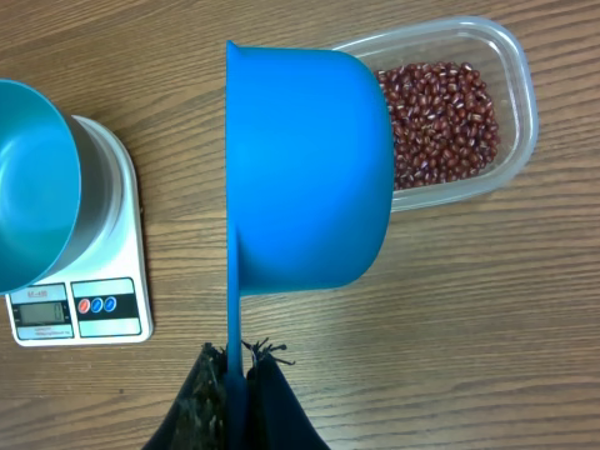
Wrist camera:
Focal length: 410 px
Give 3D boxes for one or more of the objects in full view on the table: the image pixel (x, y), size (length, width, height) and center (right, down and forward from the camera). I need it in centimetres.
- clear plastic container: [501, 63]; [12.1, 10.1, 7.4]; [9.7, -7.7, 30.9] cm

